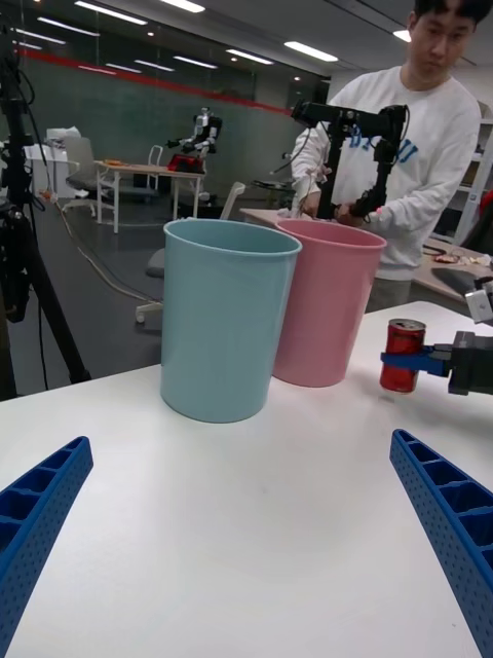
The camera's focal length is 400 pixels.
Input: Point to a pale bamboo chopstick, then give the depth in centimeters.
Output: no pale bamboo chopstick visible
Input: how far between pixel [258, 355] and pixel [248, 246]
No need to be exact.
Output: 15 centimeters
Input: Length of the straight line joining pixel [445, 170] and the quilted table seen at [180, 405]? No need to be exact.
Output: not visible
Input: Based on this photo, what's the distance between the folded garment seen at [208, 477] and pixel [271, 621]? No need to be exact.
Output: not found
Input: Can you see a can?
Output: yes
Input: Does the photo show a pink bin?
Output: yes
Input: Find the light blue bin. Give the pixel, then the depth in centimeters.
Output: [220, 320], 39 centimeters
